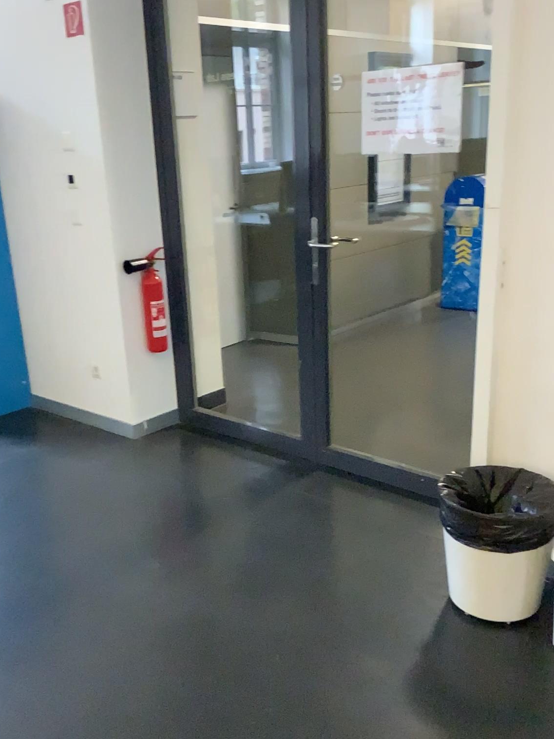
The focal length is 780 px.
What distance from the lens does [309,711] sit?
6.77ft

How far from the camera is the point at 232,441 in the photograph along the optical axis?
388 centimetres

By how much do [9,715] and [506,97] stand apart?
2280 millimetres

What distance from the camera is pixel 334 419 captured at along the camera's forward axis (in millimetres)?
4089

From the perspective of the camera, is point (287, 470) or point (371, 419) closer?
point (287, 470)

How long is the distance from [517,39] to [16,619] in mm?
2375

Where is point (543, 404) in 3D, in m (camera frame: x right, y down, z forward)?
(0.86, 0.11, 2.54)

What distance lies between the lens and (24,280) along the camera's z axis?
437 centimetres

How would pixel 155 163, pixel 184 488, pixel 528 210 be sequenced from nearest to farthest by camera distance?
1. pixel 528 210
2. pixel 184 488
3. pixel 155 163

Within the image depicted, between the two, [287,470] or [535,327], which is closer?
[535,327]

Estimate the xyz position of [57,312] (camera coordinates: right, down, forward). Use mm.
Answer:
(-1208, -309, 4255)

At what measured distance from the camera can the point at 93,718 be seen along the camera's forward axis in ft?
6.73

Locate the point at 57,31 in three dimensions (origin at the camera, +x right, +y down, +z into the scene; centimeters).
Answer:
(-103, -158, 368)

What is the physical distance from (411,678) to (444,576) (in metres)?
0.50

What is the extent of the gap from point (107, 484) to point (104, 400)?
739 mm

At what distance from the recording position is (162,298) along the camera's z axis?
13.1 feet

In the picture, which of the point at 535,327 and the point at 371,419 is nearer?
the point at 535,327

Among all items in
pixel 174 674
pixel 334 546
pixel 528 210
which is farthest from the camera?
pixel 334 546

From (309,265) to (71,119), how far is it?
140 centimetres

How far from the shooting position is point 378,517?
310cm

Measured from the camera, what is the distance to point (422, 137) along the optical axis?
117 inches

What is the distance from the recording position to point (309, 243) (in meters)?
3.39

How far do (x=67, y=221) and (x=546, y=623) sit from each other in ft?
9.61
